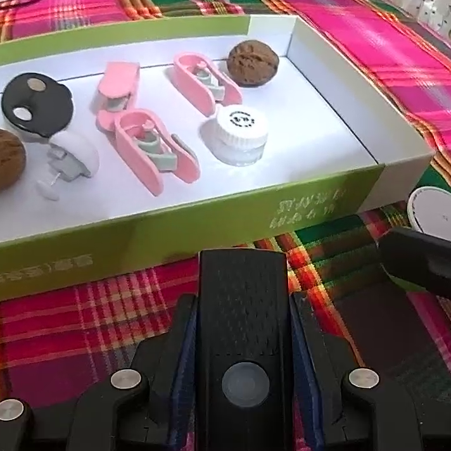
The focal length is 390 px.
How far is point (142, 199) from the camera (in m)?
0.171
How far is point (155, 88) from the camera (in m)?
0.224
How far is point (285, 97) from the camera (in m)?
0.240
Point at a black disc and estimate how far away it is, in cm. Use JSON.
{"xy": [40, 95], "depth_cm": 18.1}
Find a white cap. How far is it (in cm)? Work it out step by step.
Pixel: (241, 127)
Edge pixels: (239, 105), (239, 165)
Apparent span = 165 - 105 = 60 px
Real span ≈ 3.0 cm
Depth = focal length * real span / apparent span = 390 * 3.0 / 60 = 19.5 cm
